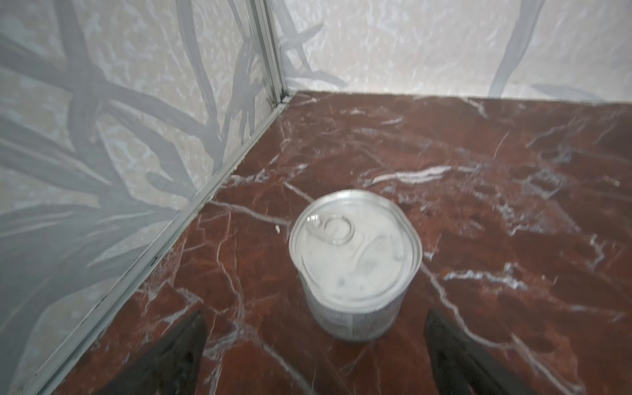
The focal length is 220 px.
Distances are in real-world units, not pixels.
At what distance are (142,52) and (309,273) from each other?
299 mm

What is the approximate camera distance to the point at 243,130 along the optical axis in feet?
1.378

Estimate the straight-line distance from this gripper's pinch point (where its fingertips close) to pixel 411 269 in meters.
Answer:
0.058

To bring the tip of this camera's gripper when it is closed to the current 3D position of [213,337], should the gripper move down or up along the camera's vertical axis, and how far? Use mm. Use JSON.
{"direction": "down", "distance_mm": 47}

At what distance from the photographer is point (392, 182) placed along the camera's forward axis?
0.802ft

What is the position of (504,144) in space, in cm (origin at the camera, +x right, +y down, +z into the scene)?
(22.5, -5.8, 26.3)

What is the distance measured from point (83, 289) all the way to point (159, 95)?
0.217 metres

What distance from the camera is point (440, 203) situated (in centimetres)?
21.8

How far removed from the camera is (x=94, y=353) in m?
0.166

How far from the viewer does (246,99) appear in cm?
41.6

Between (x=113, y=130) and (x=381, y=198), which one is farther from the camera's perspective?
(x=113, y=130)

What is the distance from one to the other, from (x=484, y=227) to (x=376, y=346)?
0.137m

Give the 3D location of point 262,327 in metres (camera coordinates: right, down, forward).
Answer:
(-0.039, 0.091, 0.164)

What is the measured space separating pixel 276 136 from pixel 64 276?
0.272 metres

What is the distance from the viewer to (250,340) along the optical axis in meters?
0.160

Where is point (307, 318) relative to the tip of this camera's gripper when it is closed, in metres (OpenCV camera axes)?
(-0.005, 0.034, 0.071)

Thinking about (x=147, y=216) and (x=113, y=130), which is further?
(x=147, y=216)

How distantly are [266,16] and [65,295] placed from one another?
443 mm

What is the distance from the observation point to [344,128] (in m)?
0.324

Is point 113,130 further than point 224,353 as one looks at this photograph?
Yes

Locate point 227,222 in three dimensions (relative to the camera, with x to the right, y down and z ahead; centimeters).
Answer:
(-9.3, 2.6, 23.5)

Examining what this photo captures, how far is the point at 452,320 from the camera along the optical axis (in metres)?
0.153

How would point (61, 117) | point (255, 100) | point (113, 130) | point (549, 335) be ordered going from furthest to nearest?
point (255, 100) → point (113, 130) → point (61, 117) → point (549, 335)

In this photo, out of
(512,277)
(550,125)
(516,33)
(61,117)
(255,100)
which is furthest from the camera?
(255,100)

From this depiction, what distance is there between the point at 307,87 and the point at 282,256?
0.371 metres

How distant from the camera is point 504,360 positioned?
13.6 centimetres

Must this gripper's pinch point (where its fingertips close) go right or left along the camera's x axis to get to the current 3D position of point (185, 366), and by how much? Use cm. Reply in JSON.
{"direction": "left", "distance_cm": 4.7}
